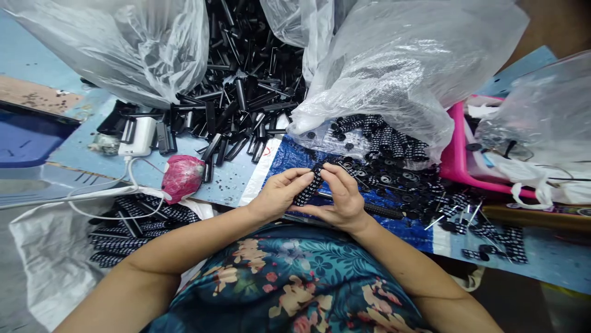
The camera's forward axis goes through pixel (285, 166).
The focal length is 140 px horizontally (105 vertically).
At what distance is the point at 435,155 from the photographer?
0.301 meters

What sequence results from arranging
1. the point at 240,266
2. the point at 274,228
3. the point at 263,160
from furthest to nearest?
the point at 263,160 > the point at 274,228 > the point at 240,266

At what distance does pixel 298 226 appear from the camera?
325 millimetres

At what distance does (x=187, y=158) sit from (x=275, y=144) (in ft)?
0.710

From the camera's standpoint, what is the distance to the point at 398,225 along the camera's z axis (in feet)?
1.086

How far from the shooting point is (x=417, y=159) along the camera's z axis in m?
0.357

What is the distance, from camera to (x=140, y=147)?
375 mm

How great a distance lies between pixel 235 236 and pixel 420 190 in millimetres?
429

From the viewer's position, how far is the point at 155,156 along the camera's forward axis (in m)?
0.391

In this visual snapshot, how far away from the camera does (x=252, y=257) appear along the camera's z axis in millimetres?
223

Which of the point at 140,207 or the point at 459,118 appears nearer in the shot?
the point at 459,118

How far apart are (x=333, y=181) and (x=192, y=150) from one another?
39.0 cm

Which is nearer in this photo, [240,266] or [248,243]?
[240,266]

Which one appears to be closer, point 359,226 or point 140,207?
point 359,226

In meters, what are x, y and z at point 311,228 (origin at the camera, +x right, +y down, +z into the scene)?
(0.059, 0.184, 0.321)

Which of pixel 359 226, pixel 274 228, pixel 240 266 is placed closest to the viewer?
pixel 240 266

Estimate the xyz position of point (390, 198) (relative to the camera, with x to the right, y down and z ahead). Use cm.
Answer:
(25.8, 10.5, 35.1)

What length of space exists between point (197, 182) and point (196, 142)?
0.523ft

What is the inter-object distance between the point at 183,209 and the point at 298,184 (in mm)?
404

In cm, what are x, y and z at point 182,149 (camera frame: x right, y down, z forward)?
(-28.5, -5.9, 39.9)

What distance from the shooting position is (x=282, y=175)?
0.239m

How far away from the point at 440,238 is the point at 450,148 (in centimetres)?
27.0

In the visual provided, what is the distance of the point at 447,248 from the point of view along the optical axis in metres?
0.318
